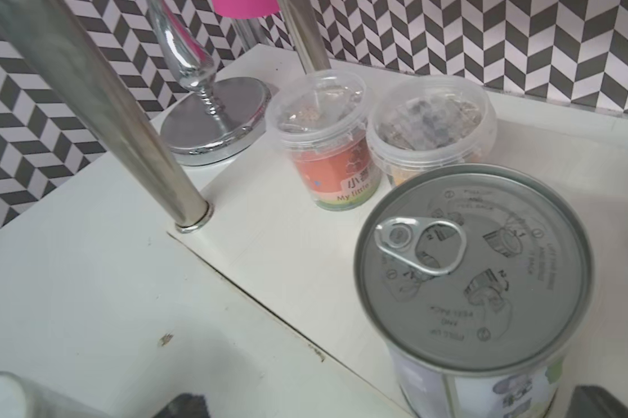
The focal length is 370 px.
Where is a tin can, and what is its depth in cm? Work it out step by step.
Position in the image: (470, 266)
Endpoints: (387, 345), (590, 252)
Apparent span = sqrt((590 - 387)**2 + (345 - 252)**2) = 223 px
Actual span ~ 7.1 cm
Depth = focal length * actual span / apparent span = 370 * 7.1 / 223 = 11.8 cm
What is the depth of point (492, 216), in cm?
13.7
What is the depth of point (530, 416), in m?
0.139
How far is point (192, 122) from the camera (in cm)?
46.7
